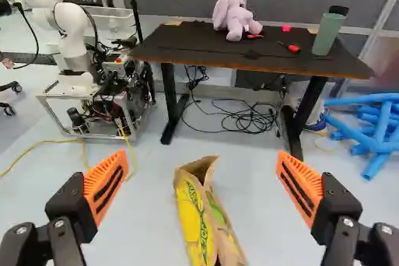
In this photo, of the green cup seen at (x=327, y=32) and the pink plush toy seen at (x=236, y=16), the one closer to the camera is the green cup.
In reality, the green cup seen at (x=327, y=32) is 87mm wide.
